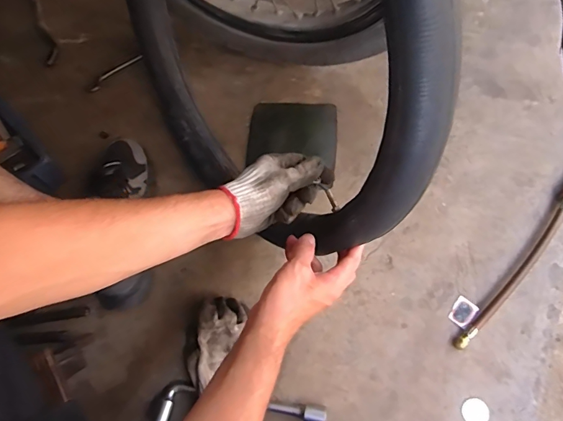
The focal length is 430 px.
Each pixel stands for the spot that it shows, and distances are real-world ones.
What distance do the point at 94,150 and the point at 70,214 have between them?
47.1 centimetres

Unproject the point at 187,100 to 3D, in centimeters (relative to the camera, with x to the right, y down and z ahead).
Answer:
(-15.7, -18.5, 71.5)

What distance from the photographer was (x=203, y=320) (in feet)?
2.024

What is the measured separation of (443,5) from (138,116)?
2.085 ft

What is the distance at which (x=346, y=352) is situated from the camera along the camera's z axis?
65.3 cm

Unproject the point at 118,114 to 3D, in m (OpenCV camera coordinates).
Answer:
(-0.308, -0.181, 0.805)

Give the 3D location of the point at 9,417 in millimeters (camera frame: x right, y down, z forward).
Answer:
(-247, 188, 389)

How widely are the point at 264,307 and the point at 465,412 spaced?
407 millimetres

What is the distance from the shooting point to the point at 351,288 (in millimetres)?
687

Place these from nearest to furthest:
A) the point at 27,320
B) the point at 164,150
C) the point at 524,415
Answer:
the point at 524,415 < the point at 27,320 < the point at 164,150

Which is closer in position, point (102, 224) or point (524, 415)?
point (102, 224)

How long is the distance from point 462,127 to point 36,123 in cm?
78.5

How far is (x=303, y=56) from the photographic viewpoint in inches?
29.43

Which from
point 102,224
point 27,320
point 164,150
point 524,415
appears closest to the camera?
point 102,224

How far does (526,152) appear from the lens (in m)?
0.746

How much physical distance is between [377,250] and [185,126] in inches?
15.00

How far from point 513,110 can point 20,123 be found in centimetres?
91.0

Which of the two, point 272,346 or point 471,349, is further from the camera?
point 471,349

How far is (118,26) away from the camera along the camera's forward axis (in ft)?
2.832

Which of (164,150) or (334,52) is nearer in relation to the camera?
(334,52)

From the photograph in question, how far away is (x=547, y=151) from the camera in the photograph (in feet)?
2.452

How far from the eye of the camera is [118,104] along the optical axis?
812 mm

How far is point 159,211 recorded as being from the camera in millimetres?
409
